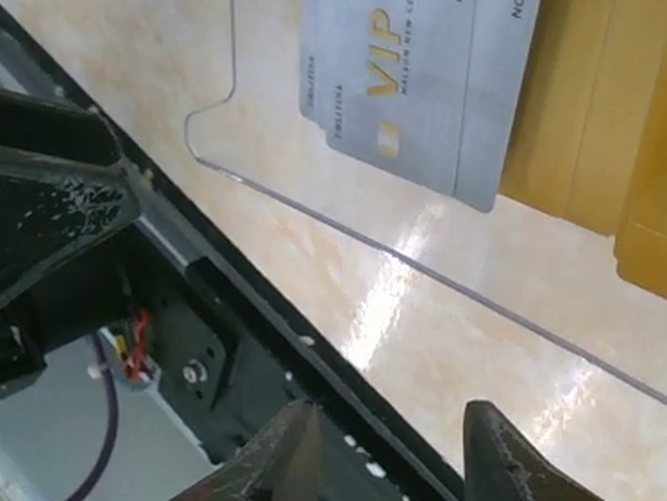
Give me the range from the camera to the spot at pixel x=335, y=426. 37.6 cm.
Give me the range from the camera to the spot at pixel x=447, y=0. 21.4 cm.
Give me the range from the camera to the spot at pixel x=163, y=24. 35.7 cm.
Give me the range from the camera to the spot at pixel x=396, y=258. 30.4 cm.
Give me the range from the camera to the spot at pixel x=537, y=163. 22.8 cm.
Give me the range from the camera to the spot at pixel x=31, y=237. 18.5 cm.
